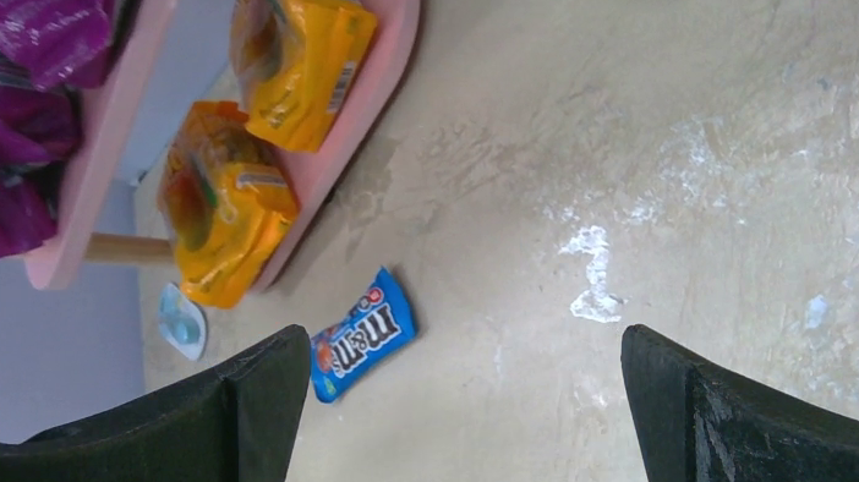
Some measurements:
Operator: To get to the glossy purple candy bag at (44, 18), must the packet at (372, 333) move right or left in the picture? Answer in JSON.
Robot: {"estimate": "left"}
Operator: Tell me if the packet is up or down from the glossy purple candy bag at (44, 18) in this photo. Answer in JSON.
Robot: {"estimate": "down"}
